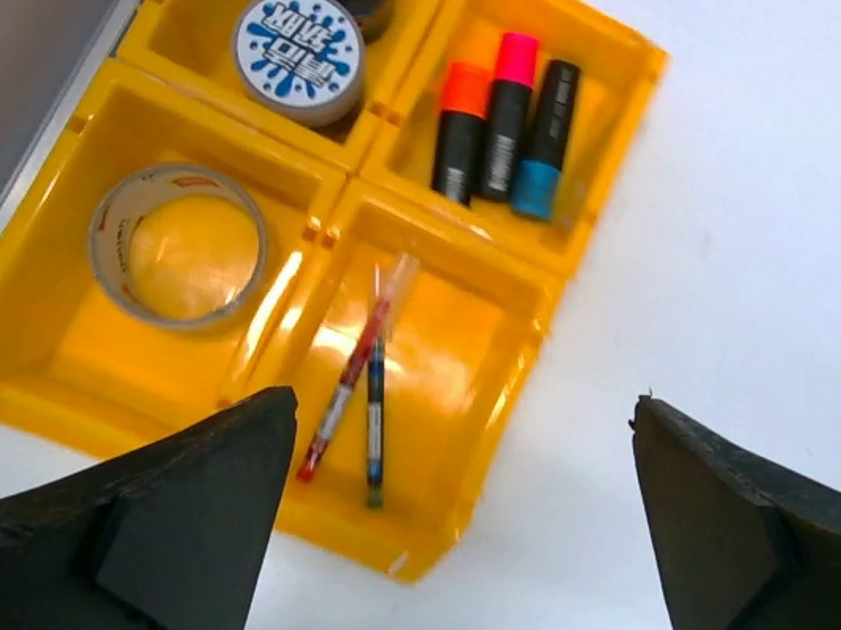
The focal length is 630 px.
the yellow tray at (491, 3) width across: 0.117 m
the pink highlighter camera range: 0.382 m
the yellow tray at (491, 3) → the pink highlighter at (519, 48) length: 0.032 m
